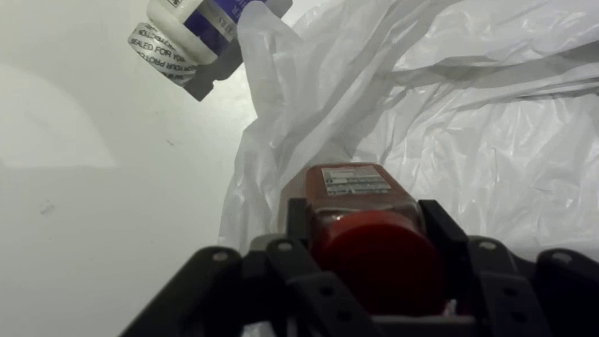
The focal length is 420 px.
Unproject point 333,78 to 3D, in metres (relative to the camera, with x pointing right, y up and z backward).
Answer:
(0.018, 0.048, -0.225)

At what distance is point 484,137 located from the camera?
0.238 metres

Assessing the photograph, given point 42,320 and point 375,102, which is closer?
point 375,102

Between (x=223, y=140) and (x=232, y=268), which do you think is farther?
(x=223, y=140)

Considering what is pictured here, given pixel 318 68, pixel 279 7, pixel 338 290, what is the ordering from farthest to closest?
pixel 279 7
pixel 318 68
pixel 338 290

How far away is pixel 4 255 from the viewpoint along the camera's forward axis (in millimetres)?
279

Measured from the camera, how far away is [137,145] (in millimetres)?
268

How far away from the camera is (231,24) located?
0.225m

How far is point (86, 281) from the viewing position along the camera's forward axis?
10.78 inches

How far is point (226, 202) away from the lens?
0.259 m

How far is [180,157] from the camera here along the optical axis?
0.265 m

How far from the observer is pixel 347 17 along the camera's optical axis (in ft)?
0.745

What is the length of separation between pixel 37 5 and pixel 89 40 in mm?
44

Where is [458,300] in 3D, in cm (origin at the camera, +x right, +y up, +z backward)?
(5.1, -4.2, -13.5)

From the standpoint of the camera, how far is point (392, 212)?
0.140 m

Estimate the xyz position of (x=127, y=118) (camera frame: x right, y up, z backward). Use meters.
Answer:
(-0.112, 0.033, -0.269)

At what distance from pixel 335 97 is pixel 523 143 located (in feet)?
0.357

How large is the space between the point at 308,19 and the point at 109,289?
0.700ft

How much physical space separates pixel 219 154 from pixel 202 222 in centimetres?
4.5

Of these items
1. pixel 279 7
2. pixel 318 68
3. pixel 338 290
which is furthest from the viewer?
pixel 279 7

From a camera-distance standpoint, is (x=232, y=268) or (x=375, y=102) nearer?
(x=232, y=268)

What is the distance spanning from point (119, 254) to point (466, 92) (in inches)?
9.26

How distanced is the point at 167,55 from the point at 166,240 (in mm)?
118
